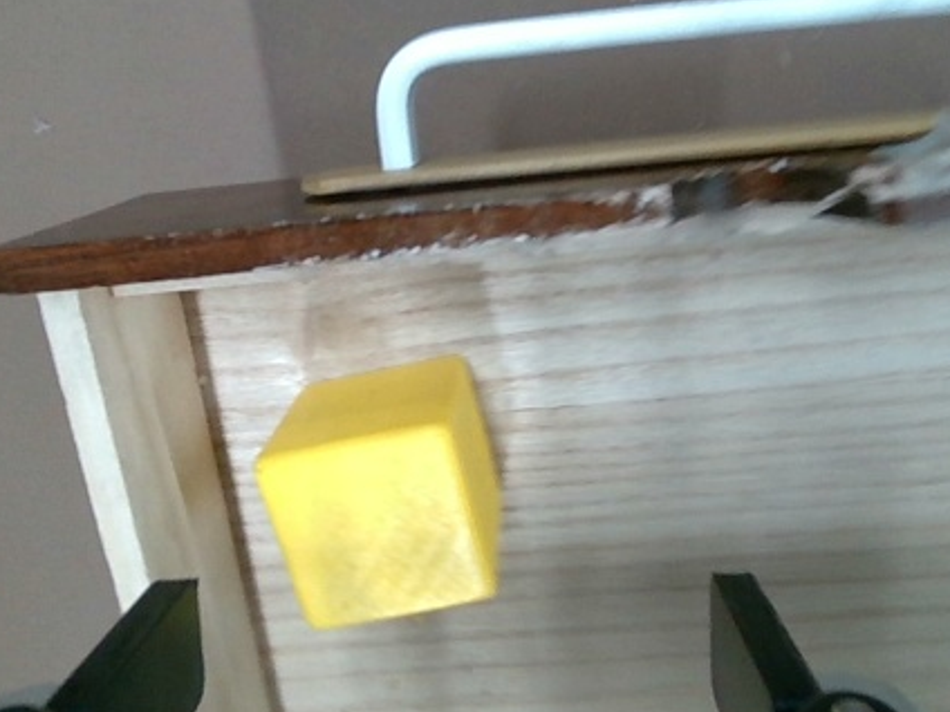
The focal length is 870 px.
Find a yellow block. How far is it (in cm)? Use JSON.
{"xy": [377, 475], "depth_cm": 19.5}
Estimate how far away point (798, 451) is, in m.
0.251
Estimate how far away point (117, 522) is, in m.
0.206
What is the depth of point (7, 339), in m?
0.366
